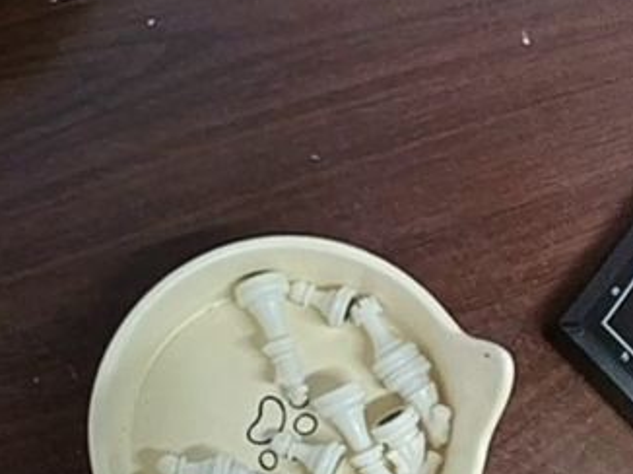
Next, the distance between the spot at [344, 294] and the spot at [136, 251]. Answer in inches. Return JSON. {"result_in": 3}
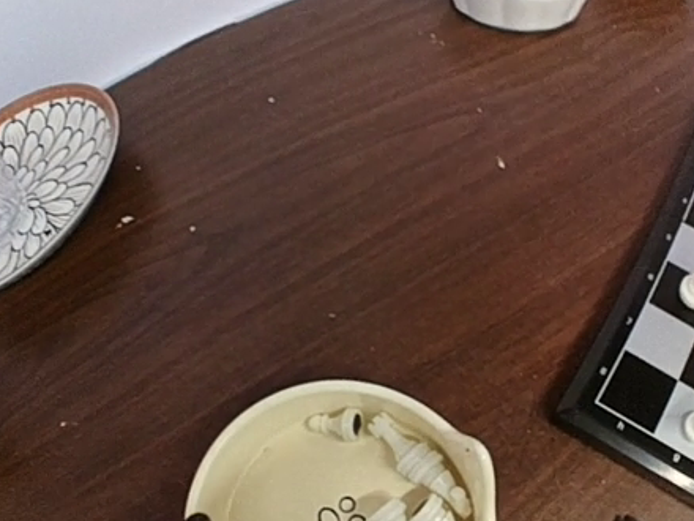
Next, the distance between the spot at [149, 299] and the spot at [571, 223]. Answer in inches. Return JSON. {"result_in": 10}
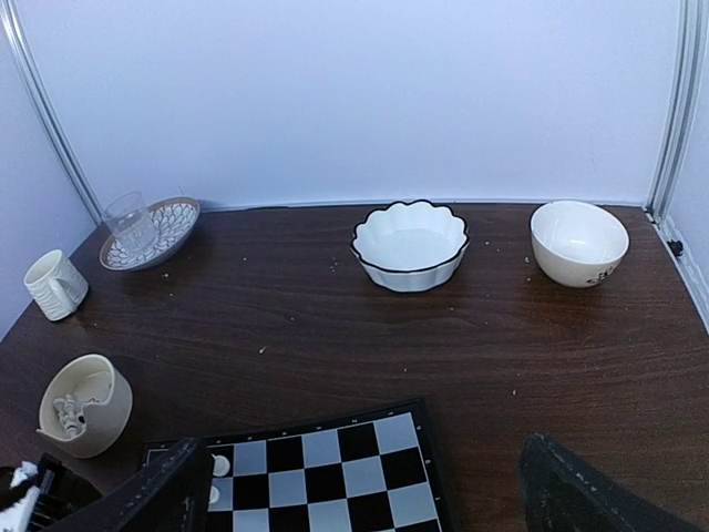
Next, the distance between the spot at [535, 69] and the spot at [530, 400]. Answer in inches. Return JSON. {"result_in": 17}
